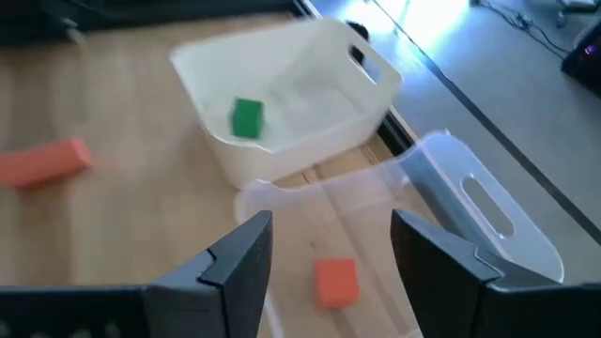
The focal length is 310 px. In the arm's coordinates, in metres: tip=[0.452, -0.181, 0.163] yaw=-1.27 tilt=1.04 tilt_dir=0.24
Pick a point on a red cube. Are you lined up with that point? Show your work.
Red cube: at (335, 280)
Going straight down, the gripper lands at: (295, 325)
Offset right in the image ~ 0.028 m
Offset up in the image ~ 0.025 m
Image right, in the arm's axes = (cos(yaw), sin(yaw)) = (cos(-1.27), sin(-1.27)) = (0.296, -0.955)
Image up, in the arm's axes = (-sin(yaw), cos(yaw)) = (0.955, 0.296)
Move = offset right * image right + offset up * image up = 0.028 * (0.296, -0.955) + 0.025 * (0.955, 0.296) = (0.032, -0.019) m
Target = tip + move = (0.452, -0.181) + (0.032, -0.019) = (0.484, -0.200) m
Length of the move = sqrt(0.032**2 + (-0.019)**2) = 0.037 m
Lined up (within 0.02 m)? 0.037 >= 0.02, so no
